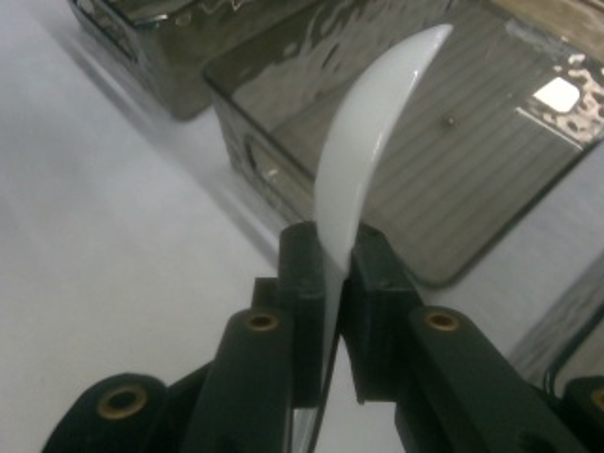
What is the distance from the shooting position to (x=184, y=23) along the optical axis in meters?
0.225

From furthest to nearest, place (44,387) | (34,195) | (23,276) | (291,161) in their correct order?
(34,195)
(23,276)
(44,387)
(291,161)

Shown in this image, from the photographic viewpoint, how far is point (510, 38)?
12.35 inches

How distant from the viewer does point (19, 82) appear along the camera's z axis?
30.2cm

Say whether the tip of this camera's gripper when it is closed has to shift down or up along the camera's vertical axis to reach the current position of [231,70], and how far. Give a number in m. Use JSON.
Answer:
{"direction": "up", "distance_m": 0.088}

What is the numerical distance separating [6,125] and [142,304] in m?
0.176

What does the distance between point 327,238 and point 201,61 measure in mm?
208

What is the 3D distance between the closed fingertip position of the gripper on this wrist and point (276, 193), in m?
0.115

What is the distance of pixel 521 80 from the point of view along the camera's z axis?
11.62 inches

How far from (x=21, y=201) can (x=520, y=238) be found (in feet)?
1.009

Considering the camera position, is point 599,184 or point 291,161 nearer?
point 291,161

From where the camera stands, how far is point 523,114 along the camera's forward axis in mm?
281

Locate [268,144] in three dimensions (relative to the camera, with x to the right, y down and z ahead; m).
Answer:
(-0.015, -0.036, 0.182)

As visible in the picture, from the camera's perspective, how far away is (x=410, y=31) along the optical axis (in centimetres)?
31.1

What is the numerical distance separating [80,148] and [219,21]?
0.418 feet

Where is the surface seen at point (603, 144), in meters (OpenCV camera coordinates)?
(0.197, -0.054, 0.271)

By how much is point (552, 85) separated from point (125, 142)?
30.1 cm

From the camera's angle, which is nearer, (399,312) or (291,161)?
(399,312)

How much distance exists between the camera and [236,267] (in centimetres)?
23.6

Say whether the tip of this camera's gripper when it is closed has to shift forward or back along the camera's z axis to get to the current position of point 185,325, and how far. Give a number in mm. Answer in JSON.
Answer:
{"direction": "forward", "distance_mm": 108}

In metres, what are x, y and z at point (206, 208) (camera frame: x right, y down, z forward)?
(-0.059, -0.011, 0.253)

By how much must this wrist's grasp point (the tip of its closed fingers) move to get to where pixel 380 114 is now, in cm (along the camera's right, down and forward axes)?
(1.1, -3.1, -2.3)

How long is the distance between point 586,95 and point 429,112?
112 mm

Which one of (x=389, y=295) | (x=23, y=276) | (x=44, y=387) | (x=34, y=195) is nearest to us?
(x=389, y=295)

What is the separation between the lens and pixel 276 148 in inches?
7.03

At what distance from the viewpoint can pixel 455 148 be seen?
0.882ft
